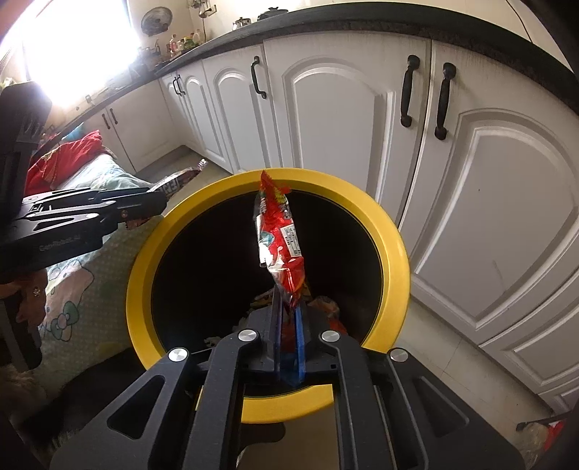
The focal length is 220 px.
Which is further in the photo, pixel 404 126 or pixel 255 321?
pixel 404 126

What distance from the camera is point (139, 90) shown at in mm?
990

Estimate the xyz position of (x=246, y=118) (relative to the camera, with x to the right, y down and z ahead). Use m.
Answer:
(-0.135, -0.392, 0.646)

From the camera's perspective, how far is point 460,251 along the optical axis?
34.0cm

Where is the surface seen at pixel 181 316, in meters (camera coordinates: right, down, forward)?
(-0.127, 0.095, 0.233)

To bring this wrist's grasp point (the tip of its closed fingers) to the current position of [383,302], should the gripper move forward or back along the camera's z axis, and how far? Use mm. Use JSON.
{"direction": "forward", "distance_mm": 26}

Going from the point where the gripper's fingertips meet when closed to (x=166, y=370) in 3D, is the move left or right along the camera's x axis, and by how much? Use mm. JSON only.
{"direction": "left", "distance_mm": 42}

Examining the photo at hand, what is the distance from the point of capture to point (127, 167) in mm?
1254

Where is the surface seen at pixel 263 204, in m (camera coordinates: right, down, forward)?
(-0.016, -0.022, 0.149)

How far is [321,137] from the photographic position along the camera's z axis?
0.47 meters

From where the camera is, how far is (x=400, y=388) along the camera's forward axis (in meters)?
0.05

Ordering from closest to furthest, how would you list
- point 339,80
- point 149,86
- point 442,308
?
point 339,80, point 442,308, point 149,86

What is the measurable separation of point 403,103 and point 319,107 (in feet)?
0.67

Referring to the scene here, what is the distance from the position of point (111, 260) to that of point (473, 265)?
57.3 cm

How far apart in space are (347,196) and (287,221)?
11.4 cm

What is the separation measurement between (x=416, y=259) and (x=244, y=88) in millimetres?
665

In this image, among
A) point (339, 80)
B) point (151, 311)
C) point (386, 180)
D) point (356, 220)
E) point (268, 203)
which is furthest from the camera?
point (386, 180)

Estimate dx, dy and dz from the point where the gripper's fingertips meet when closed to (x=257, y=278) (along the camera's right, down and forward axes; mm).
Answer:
(-54, 35, 252)

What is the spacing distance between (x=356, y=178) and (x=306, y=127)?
0.17m

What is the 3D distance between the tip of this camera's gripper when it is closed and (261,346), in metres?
0.05

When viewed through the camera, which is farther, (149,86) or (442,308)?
(149,86)

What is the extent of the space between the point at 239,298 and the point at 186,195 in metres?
0.95

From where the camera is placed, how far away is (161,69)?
83.7cm

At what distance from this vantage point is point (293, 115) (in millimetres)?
487

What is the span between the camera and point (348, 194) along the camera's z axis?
0.23 meters

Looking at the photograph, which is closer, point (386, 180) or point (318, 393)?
point (318, 393)

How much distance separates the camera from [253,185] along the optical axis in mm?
275
